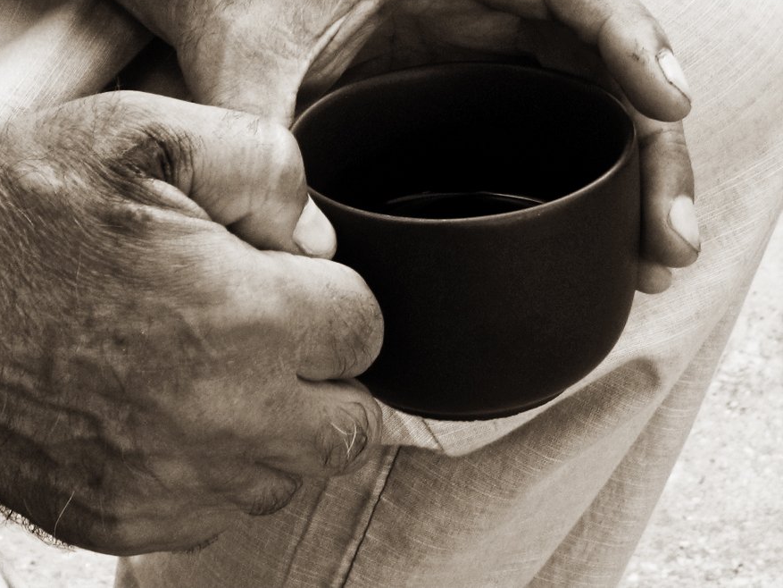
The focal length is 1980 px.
Along the viewing direction, how far away is the dark ceramic cup? I need it in centimeters. Just the number.
47.0
Work out how far the dark ceramic cup at <469, 258> is from the point at <147, 336>. I need it in centimeters. Just the number.
8.0
From the camera, how far is the point at <545, 303>? I need it in centimeters. Just the number.
47.9
Distance between the point at <211, 220> and the point at <287, 210> please
I need it in centimeters. Just the number.
1.9
Compute the depth of the point at <147, 336> in camera coordinates. I need it in centimeters. Just the number.
48.4
how about the point at <211, 220>, is it farther than 90 cm from the camera
Yes or no?
no
depth of the point at <287, 210>
I need it in centimeters. Just the number.
49.4
